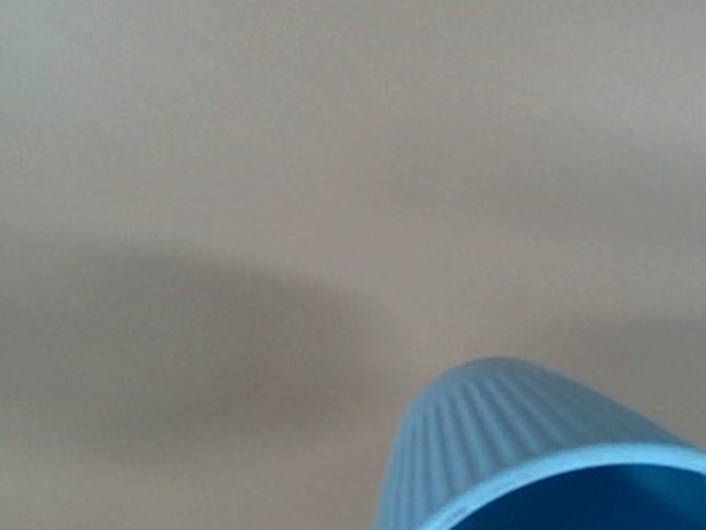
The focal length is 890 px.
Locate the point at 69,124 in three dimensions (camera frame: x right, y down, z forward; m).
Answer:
(-0.092, -0.045, 0.300)

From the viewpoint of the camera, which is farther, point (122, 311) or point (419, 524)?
point (122, 311)

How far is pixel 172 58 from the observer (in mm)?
296

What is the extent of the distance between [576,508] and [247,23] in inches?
7.18

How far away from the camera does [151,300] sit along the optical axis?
0.310m

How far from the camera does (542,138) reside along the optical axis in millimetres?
302

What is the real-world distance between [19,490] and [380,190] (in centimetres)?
16.8

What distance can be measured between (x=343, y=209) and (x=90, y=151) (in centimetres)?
8.5

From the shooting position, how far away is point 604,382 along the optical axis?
1.044 ft

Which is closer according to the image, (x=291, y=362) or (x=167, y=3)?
(x=167, y=3)

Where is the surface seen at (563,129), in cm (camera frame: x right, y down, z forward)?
(7.2, -4.6, 30.2)

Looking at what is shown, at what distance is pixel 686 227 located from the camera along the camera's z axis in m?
0.308

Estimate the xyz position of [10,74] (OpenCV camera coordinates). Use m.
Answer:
(-0.109, -0.061, 0.296)

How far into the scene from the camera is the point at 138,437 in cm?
31.9

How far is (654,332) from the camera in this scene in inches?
12.40

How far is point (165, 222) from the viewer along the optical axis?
0.306 m

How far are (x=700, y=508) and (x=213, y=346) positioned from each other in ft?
0.608

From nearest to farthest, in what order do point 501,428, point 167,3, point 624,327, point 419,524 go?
point 419,524 < point 501,428 < point 167,3 < point 624,327

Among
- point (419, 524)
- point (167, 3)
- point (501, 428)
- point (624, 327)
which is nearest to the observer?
point (419, 524)

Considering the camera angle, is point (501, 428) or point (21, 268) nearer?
point (501, 428)

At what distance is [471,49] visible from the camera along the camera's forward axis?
0.297 metres

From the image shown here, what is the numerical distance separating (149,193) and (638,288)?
17.3cm
